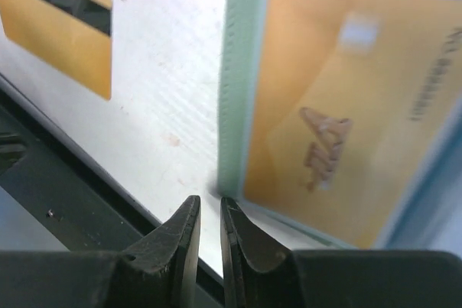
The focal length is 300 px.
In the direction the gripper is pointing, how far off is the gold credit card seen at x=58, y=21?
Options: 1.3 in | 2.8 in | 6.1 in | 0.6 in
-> 2.8 in
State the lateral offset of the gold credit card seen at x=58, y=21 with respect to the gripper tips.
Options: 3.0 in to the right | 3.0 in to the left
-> 3.0 in to the left
